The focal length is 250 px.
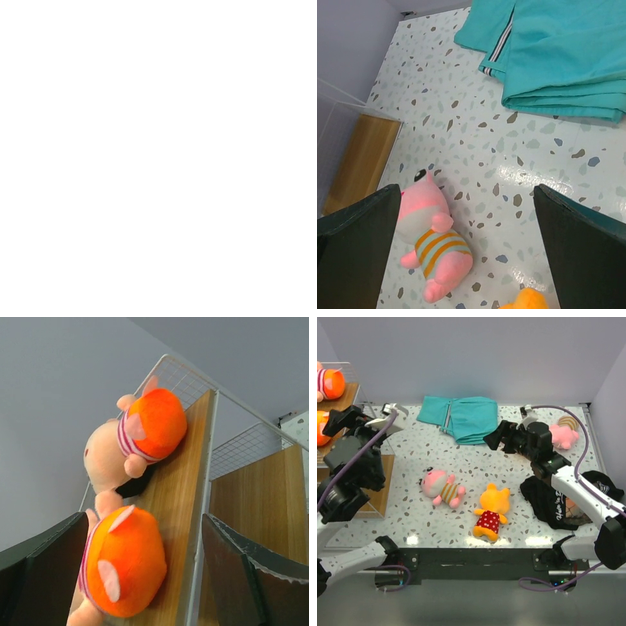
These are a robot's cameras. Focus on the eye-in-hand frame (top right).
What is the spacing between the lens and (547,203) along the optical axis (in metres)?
0.124

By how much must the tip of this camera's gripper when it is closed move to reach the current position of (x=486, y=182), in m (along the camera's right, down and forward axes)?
(0.028, 0.026, 0.273)

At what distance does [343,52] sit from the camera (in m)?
0.677

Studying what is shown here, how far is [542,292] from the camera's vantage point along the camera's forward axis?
0.327 meters

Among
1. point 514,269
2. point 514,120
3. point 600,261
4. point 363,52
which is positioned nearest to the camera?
point 600,261

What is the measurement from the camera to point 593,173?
335 mm

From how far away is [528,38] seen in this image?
406 millimetres

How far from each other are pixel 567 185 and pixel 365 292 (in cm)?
30.6

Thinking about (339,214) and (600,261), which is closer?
(600,261)

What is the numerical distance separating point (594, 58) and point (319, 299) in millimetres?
376

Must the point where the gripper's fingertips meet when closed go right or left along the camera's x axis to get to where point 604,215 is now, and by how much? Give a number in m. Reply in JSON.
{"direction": "right", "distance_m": 0.053}

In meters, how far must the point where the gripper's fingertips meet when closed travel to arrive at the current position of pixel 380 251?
0.057

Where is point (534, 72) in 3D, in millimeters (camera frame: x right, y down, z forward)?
(95, -124, 386)

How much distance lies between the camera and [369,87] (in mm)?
740

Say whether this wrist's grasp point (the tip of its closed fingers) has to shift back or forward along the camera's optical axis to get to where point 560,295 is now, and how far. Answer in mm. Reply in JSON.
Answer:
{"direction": "back", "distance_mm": 42}

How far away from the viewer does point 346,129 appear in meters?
0.698

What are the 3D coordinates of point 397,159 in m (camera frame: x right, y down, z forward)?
(-0.169, 0.011, 0.572)

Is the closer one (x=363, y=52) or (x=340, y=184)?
(x=340, y=184)

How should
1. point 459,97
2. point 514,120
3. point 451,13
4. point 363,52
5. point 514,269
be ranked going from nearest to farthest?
point 514,269 → point 514,120 → point 459,97 → point 451,13 → point 363,52

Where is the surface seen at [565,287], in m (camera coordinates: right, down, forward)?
(0.038, 0.053, 0.100)

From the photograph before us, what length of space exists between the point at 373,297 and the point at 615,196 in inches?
11.90

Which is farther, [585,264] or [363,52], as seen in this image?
[363,52]

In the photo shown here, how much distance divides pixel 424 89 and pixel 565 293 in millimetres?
551

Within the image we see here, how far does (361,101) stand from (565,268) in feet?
2.434

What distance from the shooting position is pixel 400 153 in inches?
22.45

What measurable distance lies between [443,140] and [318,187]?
16.03 inches

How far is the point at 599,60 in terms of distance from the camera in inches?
13.06
